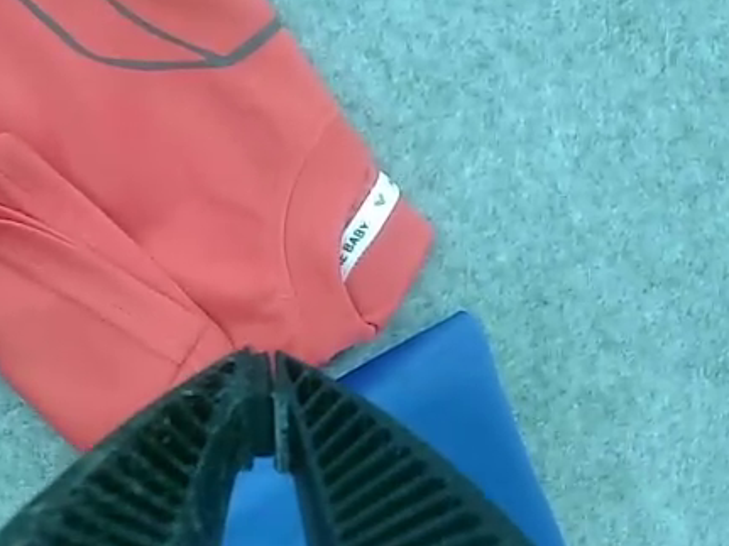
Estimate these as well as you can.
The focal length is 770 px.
Camera-to-surface at 188,158 range? 26.7 cm.
Give the depth of the folded blue shirt near 433,403 relative to the camera. 29.7 cm.
Can you tell how far the surface at 623,88 is from the camera? 33.8 cm.
Depth estimate for the surface at 244,225, please. 27.1 cm.
How much distance separates the camera from the surface at 112,85? 25.3 cm.
